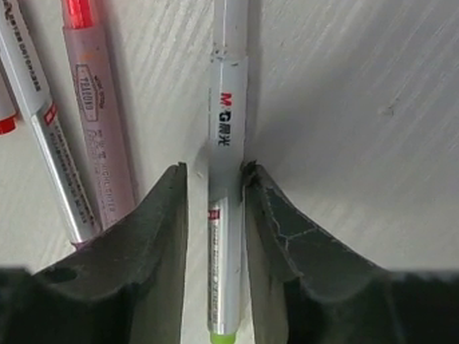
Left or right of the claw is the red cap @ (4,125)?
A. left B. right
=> A
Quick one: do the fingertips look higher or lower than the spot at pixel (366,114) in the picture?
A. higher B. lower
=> B
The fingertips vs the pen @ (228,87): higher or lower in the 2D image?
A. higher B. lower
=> B
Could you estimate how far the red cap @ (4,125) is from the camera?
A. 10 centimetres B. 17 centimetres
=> B
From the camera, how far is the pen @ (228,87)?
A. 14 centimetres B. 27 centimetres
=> A
